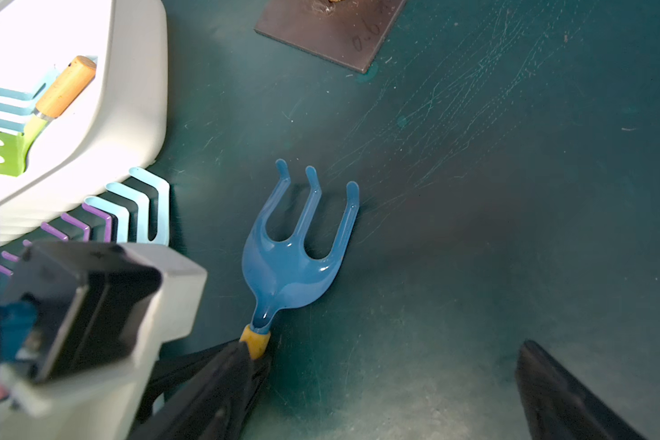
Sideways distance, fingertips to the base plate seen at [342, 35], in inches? left: 1.3 in
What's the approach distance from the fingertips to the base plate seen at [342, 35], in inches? roughly 9.3 in
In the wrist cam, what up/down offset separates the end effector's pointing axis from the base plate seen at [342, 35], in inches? up: 3.5 in
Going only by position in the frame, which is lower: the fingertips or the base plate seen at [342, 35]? the fingertips
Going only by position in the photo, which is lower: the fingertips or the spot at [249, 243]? the fingertips
